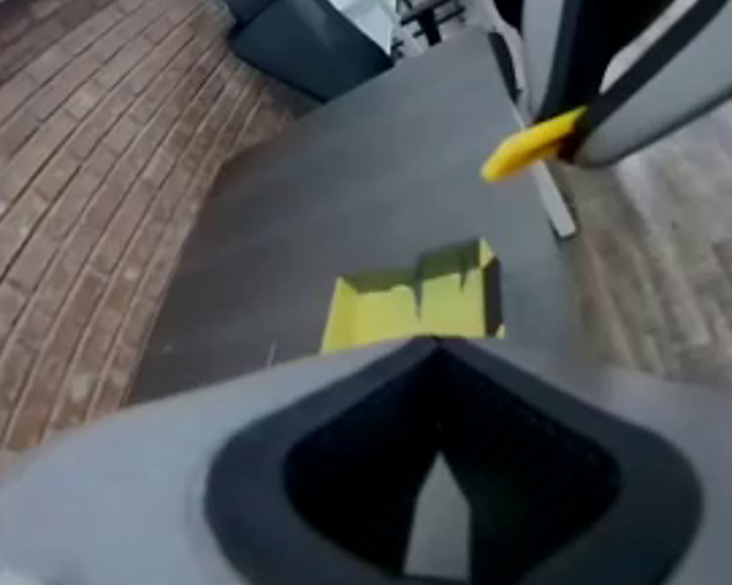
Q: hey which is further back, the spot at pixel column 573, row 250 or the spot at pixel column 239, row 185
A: spot at pixel column 573, row 250
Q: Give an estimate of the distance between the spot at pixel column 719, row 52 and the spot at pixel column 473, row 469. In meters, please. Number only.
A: 0.128
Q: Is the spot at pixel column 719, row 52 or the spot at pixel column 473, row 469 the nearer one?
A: spot at pixel column 719, row 52
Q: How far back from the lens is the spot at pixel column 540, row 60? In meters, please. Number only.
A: 0.115
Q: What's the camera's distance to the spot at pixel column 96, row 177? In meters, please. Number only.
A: 0.810
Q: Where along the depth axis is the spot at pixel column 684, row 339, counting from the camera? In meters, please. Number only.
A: 0.893
